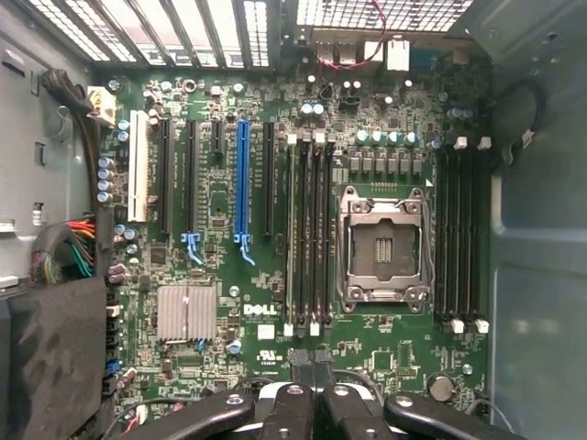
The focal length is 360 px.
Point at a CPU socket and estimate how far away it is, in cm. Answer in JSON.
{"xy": [382, 245], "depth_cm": 29.8}
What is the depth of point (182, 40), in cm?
24.8
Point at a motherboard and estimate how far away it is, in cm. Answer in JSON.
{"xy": [292, 210], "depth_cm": 29.4}
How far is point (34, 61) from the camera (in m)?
0.222
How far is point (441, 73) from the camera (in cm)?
30.3
